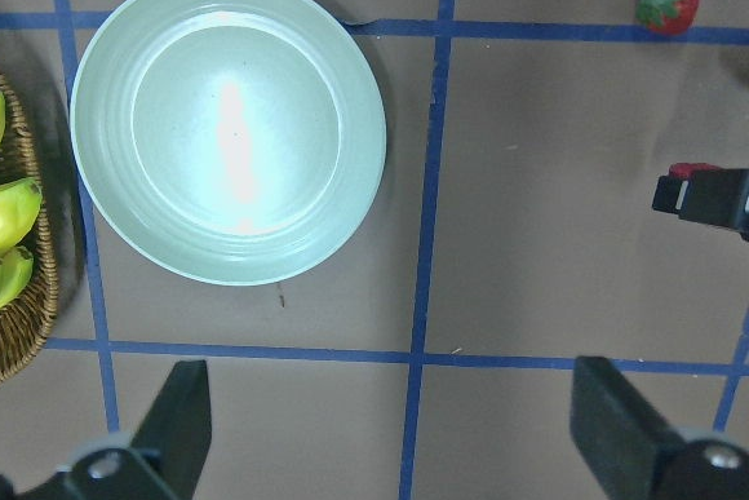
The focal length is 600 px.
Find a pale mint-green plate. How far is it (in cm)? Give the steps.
Location: (227, 115)
Endpoints: (84, 55), (372, 200)
Size in the image = √((372 − 84)² + (200 − 55)²) = 322 px
Real size ≈ 19.5 cm
Distance = focal length × real size ÷ size in the image = 600 × 19.5 ÷ 322 = 36.3 cm
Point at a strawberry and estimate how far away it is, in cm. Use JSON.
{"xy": [666, 4], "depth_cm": 33.7}
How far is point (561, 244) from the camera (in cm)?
41.9
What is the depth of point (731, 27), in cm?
36.7
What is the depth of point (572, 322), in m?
0.440
